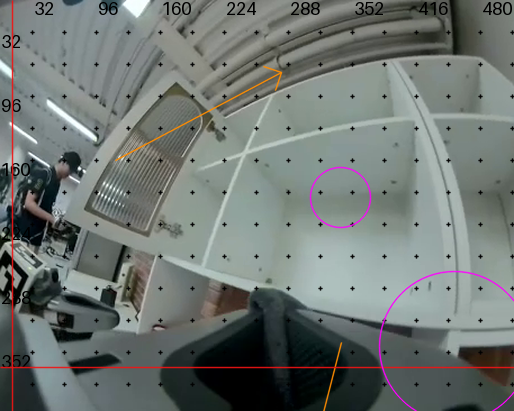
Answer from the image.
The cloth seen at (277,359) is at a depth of 3.2 inches.
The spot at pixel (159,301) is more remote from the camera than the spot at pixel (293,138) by 4.8 inches.
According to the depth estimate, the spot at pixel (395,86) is 13.2 inches from the camera.
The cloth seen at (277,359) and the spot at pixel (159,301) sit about 22.9 inches from each other.
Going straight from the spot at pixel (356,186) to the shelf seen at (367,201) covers 2.3 inches.
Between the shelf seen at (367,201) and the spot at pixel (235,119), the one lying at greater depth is the spot at pixel (235,119).
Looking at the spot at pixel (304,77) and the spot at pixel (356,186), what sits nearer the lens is the spot at pixel (356,186).
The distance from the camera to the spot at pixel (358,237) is 15.7 inches.
